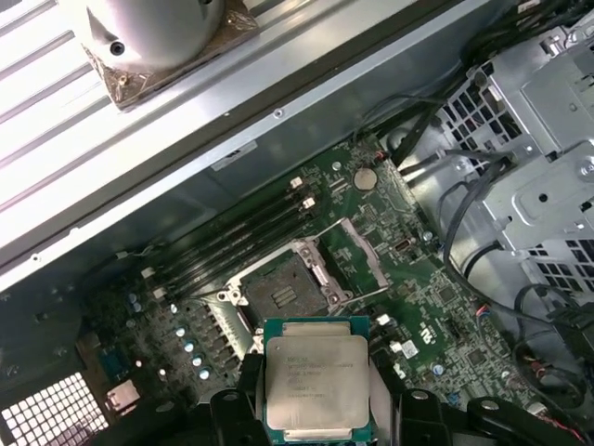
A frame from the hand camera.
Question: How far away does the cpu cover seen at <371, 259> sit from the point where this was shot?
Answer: Approximately 32.1 centimetres

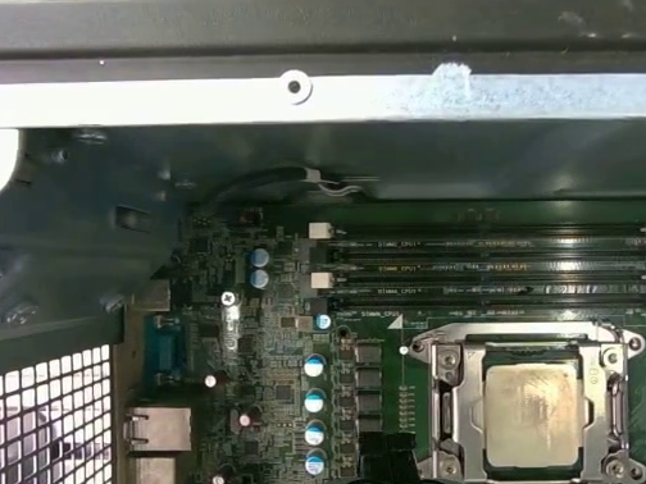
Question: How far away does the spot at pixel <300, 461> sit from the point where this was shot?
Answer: Approximately 21.8 centimetres

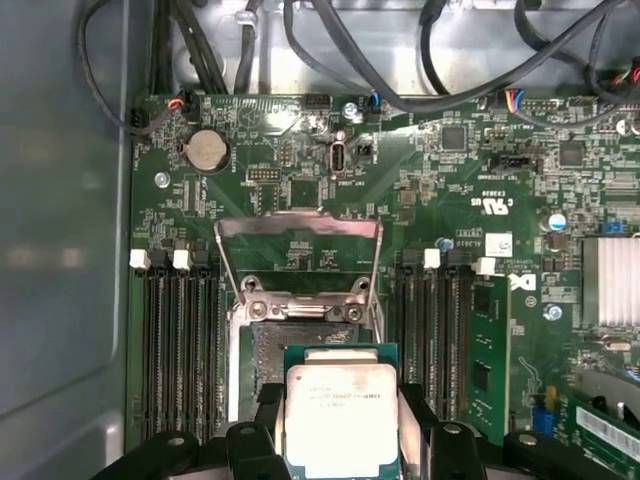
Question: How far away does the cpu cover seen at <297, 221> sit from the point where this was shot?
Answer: Approximately 19.7 centimetres

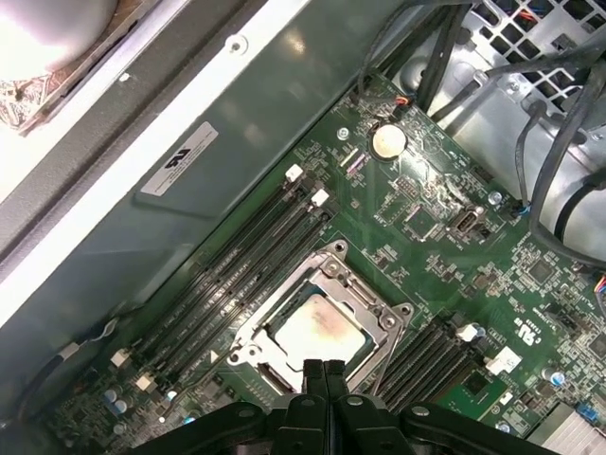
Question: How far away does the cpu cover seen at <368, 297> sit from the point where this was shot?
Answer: Approximately 22.3 centimetres

